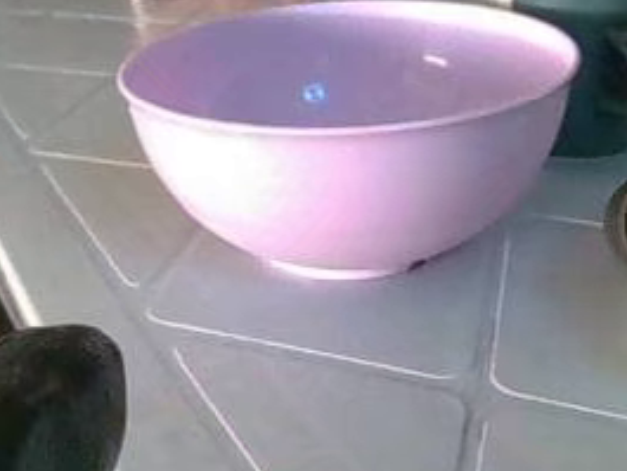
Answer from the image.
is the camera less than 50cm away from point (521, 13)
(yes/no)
Yes.
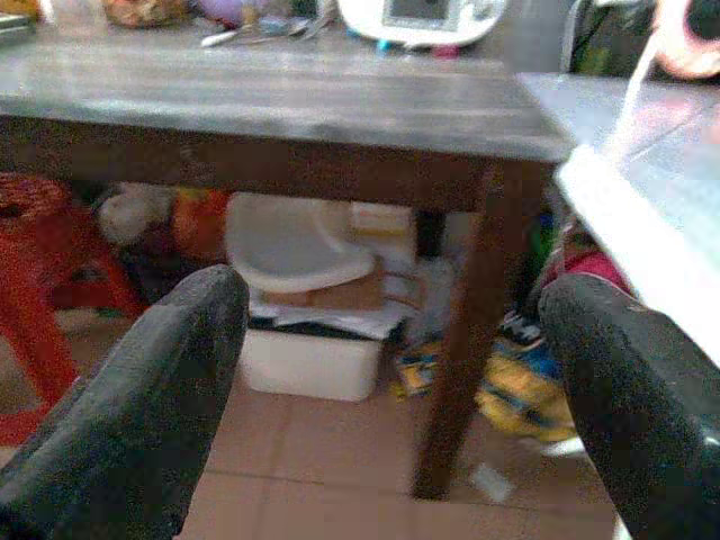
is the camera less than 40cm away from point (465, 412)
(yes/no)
No.
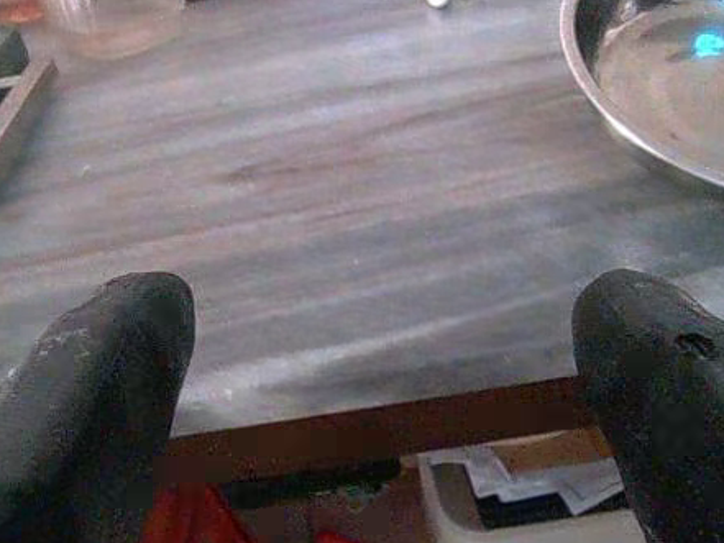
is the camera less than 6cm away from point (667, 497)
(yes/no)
No.
